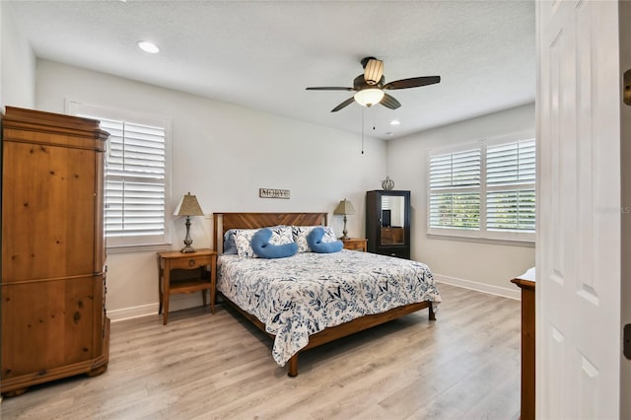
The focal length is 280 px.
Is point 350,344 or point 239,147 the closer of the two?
point 350,344

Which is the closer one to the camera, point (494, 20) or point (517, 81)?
point (494, 20)

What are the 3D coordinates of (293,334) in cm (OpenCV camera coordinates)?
(-17, 95, 214)

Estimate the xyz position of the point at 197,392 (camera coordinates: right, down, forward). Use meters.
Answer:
(-0.81, 1.26, 1.94)

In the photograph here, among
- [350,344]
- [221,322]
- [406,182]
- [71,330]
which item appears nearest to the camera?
[71,330]

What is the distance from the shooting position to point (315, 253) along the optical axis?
3.89 m

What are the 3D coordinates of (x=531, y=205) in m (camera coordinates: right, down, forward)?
(2.98, -0.06, 3.88)

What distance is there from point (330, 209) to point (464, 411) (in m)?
3.65

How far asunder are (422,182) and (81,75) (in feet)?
17.0

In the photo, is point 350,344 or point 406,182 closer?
point 350,344

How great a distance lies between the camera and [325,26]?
228cm

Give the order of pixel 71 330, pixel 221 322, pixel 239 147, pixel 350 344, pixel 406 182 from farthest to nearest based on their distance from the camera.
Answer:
pixel 406 182 → pixel 239 147 → pixel 221 322 → pixel 350 344 → pixel 71 330

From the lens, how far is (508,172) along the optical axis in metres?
4.16

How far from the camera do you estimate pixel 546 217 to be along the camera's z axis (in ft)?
3.38

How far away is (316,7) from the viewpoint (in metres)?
2.08

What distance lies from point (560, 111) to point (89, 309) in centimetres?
294

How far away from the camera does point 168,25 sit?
2.29 meters

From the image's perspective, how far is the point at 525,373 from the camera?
1.54m

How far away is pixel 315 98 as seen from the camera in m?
3.75

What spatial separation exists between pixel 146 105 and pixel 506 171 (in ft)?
16.3

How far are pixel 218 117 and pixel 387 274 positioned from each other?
3027 millimetres

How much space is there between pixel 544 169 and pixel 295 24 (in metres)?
2.08

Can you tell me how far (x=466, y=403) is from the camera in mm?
1853
